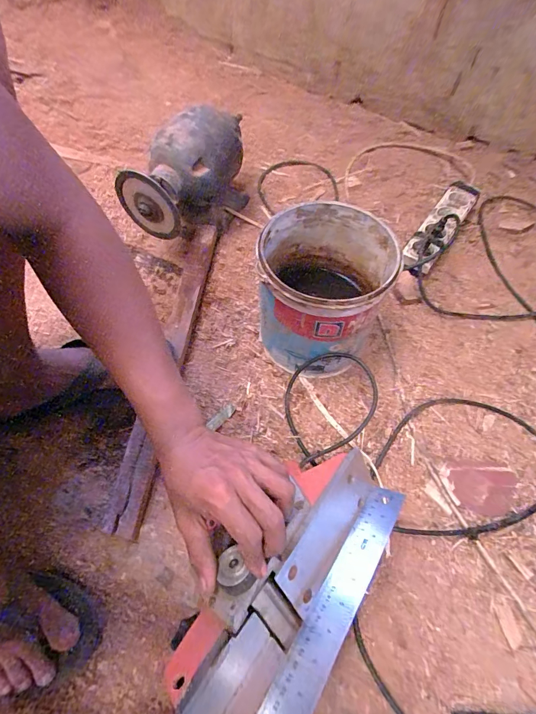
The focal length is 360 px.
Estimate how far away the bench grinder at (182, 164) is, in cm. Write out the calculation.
Edge pixels: (179, 111), (179, 235)
Actual span ≈ 22.7 cm
Span in pixels = 235 - 111 = 124 px
Depth = focal length × actual span / span in pixels = 360 × 22.7 / 124 = 65.9 cm
